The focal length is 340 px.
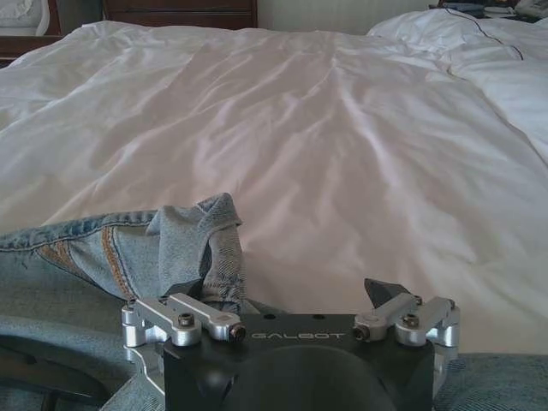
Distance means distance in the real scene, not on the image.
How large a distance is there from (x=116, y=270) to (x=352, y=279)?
8.07 inches

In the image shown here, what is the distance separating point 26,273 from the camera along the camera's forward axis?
0.283m

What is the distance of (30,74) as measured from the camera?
74.5 centimetres

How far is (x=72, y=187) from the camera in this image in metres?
0.431

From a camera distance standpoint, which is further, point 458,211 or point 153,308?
point 458,211

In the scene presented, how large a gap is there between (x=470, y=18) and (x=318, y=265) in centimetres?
109.6

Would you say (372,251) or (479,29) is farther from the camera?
(479,29)

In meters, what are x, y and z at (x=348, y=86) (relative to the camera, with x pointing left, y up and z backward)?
(-0.170, 0.261, -0.725)

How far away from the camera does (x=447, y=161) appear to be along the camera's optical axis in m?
0.454

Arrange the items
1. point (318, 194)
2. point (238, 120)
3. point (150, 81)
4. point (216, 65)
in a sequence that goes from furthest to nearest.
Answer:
1. point (216, 65)
2. point (150, 81)
3. point (238, 120)
4. point (318, 194)

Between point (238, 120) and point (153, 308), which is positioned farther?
point (238, 120)

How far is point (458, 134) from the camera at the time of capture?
510 millimetres

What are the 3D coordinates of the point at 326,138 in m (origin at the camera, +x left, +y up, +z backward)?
(-0.086, 0.105, -0.513)

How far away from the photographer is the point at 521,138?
0.507 m

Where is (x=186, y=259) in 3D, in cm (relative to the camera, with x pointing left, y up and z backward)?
(5.9, -3.7, -23.4)

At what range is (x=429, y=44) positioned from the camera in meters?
1.019

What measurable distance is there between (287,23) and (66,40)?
2379 millimetres

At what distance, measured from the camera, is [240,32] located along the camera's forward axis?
1.172m

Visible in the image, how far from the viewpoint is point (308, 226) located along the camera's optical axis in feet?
1.186

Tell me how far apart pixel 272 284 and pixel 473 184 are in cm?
28.9

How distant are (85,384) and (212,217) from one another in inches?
5.33

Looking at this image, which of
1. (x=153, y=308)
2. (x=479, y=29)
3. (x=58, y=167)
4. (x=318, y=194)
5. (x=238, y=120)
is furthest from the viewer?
(x=479, y=29)

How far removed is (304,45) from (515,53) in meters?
0.567
